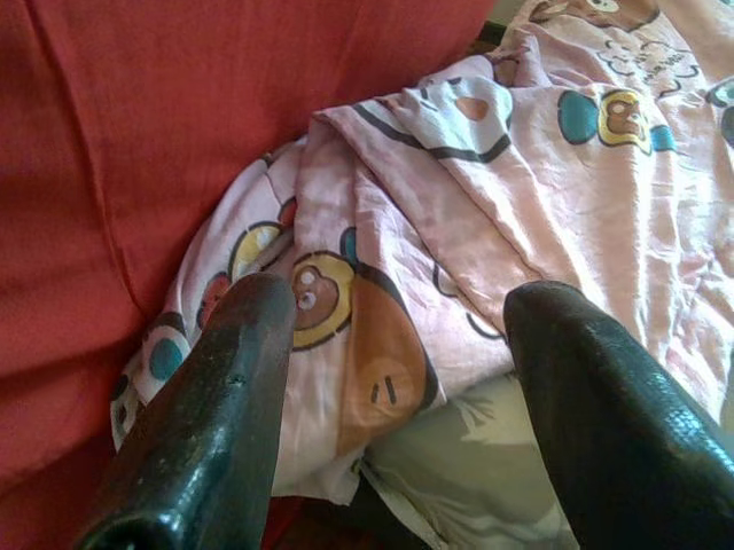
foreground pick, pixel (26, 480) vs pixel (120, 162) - pixel (120, 162)
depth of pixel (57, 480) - 12.7 inches
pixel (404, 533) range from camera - 20.9 inches
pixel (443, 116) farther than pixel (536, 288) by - 11.1 inches
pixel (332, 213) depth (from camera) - 14.1 inches
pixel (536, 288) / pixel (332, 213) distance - 10.7 inches
